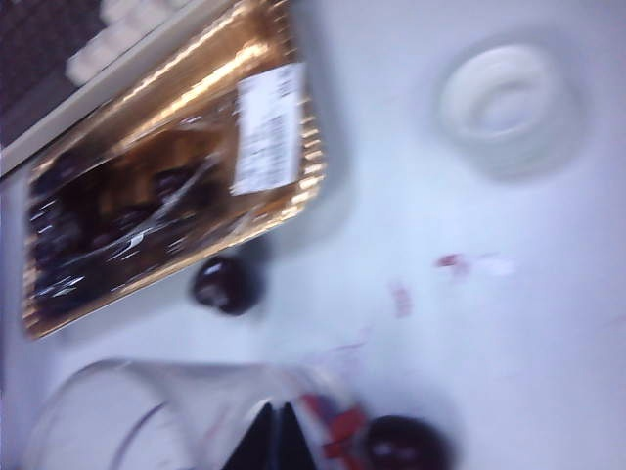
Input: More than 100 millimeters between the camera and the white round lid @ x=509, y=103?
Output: yes
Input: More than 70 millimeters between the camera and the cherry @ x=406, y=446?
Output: yes
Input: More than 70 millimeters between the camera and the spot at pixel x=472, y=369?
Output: yes
